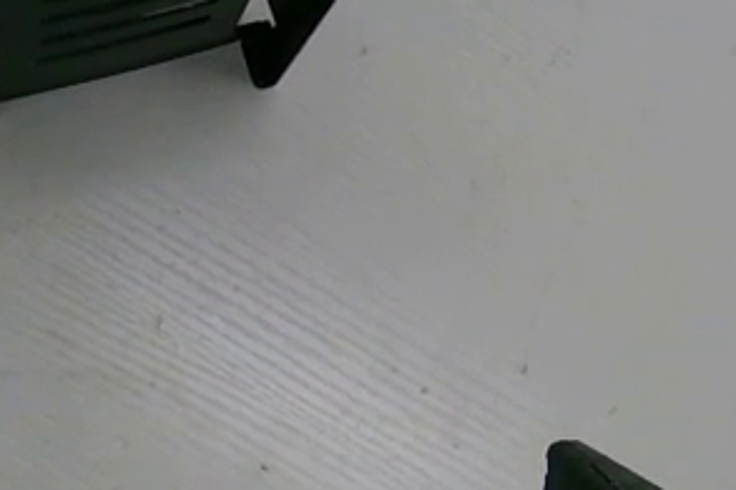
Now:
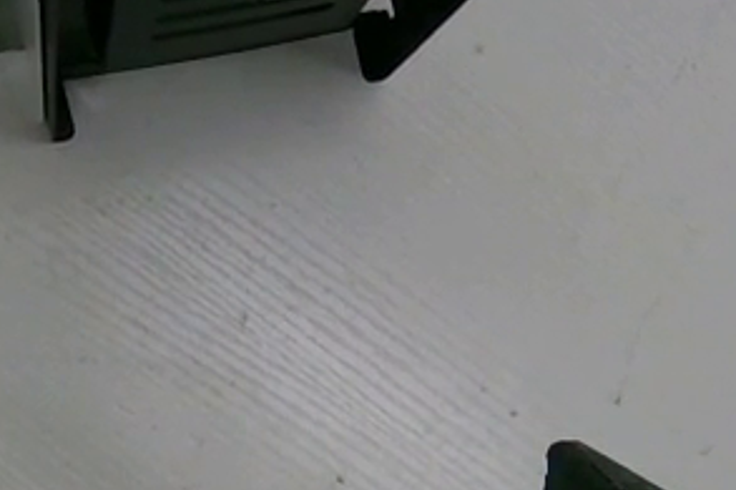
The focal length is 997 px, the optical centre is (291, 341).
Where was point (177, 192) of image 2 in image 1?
[83, 207]
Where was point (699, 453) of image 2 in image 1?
[605, 413]
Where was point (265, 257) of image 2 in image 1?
[173, 262]
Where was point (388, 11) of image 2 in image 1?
[269, 21]
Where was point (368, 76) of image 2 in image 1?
[258, 84]
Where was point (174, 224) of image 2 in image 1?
[83, 238]
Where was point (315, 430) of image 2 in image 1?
[235, 422]
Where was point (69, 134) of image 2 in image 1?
out of view
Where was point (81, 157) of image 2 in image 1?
out of view
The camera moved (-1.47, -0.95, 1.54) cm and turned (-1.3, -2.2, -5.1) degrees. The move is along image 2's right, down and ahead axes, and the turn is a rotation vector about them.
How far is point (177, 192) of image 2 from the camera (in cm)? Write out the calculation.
Same point in image 1: (83, 207)
Lens distortion: small
Corrected for the turn = (83, 207) rotated by (1.3, 2.2, 5.1) degrees = (136, 169)
Disparity in x = 136 - 177 = -41 px
Pixels from centre = 136 - 291 = -155 px
Depth = (focal length * move right - pixels from centre * move ahead) / disparity = (997 * (-1.47) - (-155) * 1.54) / (-41) = (-1465.59 - (-238.7)) / (-41) = -1226.89 / (-41) = 29.9 cm
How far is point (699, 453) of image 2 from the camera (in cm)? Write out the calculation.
Same point in image 1: (605, 413)
Lens distortion: small
Corrected for the turn = (605, 413) rotated by (1.3, 2.2, 5.1) degrees = (640, 421)
Disparity in x = 640 - 699 = -59 px
Pixels from centre = 640 - 291 = 349 px
Depth = (focal length * move right - pixels from centre * move ahead) / disparity = (997 * (-1.47) - 349 * 1.54) / (-59) = (-1465.59 - 537.46) / (-59) = -2003.05 / (-59) = 33.9 cm
